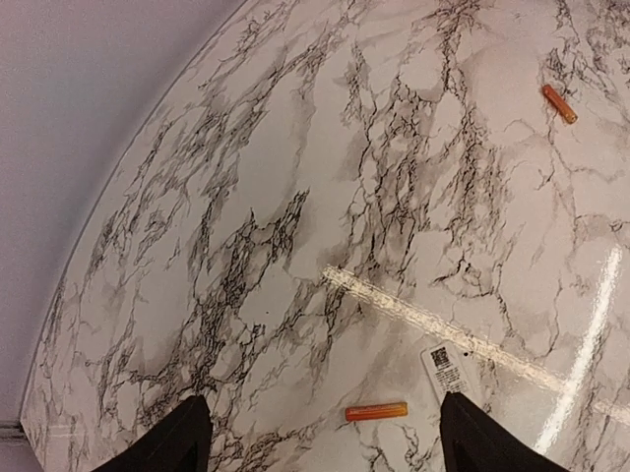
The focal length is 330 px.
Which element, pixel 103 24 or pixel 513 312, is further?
pixel 103 24

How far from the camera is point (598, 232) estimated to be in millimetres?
192

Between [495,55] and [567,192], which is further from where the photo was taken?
[495,55]

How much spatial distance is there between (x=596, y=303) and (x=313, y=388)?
0.220 metres

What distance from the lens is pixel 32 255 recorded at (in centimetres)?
37.3

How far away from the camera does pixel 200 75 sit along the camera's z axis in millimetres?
425

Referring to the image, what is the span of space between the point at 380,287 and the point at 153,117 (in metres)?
0.417

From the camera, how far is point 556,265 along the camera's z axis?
0.653ft

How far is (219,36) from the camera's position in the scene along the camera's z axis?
0.452 m

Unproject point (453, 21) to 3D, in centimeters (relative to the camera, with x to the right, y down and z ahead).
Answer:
(15.2, -25.5, 30.3)

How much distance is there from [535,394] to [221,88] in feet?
1.522

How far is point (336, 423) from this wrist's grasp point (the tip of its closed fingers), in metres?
0.148

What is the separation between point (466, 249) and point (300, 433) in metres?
0.185

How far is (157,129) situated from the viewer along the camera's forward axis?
415mm

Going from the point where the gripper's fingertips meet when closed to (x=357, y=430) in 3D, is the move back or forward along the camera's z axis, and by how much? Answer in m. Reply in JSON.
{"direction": "forward", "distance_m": 0.119}

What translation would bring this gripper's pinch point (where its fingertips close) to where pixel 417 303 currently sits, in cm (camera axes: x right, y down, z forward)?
(6.8, -1.0, 13.5)

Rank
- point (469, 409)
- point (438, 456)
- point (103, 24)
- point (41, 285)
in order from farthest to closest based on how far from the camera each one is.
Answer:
point (41, 285), point (103, 24), point (438, 456), point (469, 409)

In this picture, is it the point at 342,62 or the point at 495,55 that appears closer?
the point at 495,55

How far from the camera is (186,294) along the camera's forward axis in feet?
0.989

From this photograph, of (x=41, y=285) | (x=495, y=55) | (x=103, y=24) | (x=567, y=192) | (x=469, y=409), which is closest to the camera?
(x=469, y=409)

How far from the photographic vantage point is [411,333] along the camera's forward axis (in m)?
0.223

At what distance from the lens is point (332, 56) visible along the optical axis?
34.1 cm

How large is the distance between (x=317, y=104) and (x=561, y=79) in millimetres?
253

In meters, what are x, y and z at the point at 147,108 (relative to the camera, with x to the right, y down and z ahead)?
(-0.277, -0.214, 0.451)

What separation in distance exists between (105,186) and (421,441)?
1.680 ft

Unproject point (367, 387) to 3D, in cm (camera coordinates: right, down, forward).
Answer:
(3.3, 10.3, 22.0)

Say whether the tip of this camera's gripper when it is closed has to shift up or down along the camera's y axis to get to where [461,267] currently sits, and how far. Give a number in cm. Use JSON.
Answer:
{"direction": "up", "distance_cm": 3.5}
